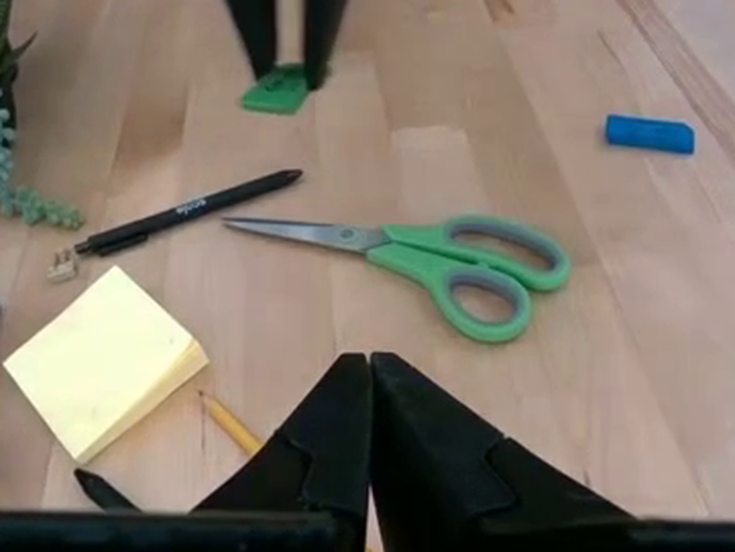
Operator: farther from camera: the black pen at x=190, y=214 or the surface at x=55, y=438?
Robot: The black pen at x=190, y=214.
Operator: distance from camera to the surface at x=632, y=310? Roughly is fine.
Robot: 0.34 m.
Operator: For this image, is the camera closer to the surface at x=646, y=420 or not, when compared with the surface at x=35, y=102? Answer yes or no.
Robot: Yes.
Operator: the depth at the surface at x=129, y=84? Roughly is fine.
Robot: 0.50 m.
Operator: Taking depth into account, what's the distance between the black pen at x=190, y=214 and the surface at x=35, y=102? Roughly is fine.
Robot: 0.21 m.
Operator: need distance the surface at x=129, y=84 to the surface at x=51, y=218
Roughly is fine.
Robot: 0.15 m.
Operator: What is the true 3D distance from the surface at x=632, y=310 to the surface at x=55, y=438? Roughly is fine.
Robot: 0.29 m.
Operator: Could you estimate how far the surface at x=216, y=257 is from the camera? Roughly is fine.
Robot: 0.37 m.
